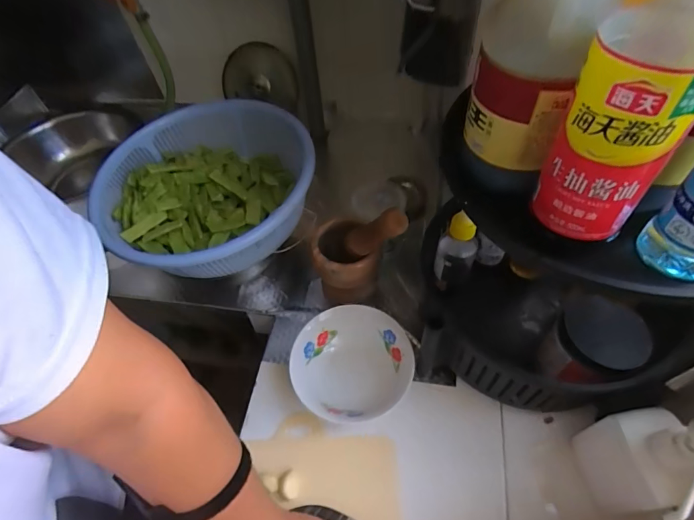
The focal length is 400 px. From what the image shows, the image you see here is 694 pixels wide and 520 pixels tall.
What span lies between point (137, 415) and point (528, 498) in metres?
0.433

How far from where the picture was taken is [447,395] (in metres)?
0.531

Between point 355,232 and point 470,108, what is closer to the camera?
point 470,108

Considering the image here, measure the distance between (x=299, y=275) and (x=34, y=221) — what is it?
47.4 centimetres

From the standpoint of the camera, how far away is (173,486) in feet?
1.034

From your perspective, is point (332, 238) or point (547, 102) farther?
point (332, 238)

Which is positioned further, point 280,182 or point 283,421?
point 280,182

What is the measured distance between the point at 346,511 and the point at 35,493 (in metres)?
0.316

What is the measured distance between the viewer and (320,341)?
22.03 inches

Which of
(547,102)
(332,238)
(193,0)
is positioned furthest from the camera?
(193,0)

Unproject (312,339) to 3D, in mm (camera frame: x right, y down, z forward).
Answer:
(-48, 109, 550)

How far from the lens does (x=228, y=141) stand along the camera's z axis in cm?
63.7

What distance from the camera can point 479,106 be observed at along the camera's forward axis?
289mm

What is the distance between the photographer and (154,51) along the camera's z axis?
31.24 inches

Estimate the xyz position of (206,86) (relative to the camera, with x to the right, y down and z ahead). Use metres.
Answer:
(-0.322, -0.396, 0.920)

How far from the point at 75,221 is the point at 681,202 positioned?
38.0 cm

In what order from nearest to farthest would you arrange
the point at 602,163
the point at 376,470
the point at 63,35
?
the point at 602,163 → the point at 376,470 → the point at 63,35

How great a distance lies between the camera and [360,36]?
67.6 centimetres

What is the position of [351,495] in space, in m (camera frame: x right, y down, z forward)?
(0.006, 0.275, 0.469)

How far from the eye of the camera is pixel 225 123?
2.026 feet

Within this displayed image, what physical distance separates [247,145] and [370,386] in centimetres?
41.0

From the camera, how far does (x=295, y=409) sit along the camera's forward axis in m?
0.525

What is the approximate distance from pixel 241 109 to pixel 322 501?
0.545 m
